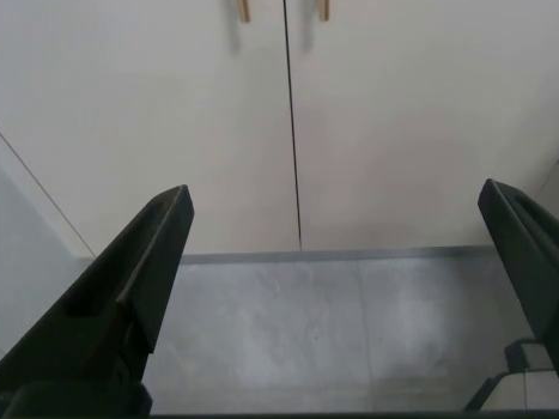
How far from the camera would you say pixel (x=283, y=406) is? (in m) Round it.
0.66 m
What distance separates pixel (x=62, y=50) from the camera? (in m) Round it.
0.44 m
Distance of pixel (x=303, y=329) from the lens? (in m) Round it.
0.74 m
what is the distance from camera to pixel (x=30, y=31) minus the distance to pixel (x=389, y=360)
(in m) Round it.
-0.27 m
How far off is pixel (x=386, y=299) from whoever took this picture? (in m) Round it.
0.77 m
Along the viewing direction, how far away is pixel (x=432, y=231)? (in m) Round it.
0.70 m
